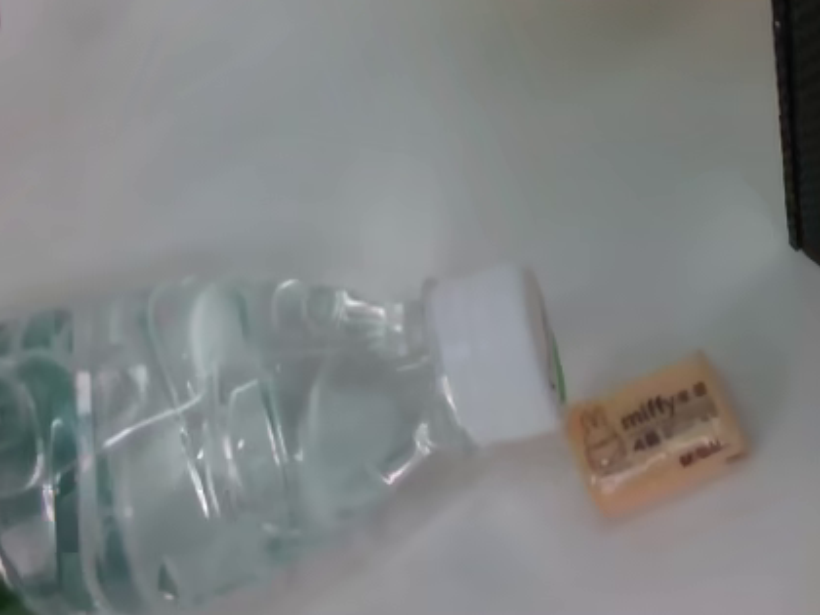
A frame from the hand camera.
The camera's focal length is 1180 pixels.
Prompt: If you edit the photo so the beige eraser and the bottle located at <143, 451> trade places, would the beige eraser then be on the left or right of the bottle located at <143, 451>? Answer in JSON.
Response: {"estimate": "left"}

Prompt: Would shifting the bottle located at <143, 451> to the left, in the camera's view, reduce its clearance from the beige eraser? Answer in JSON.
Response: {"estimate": "no"}

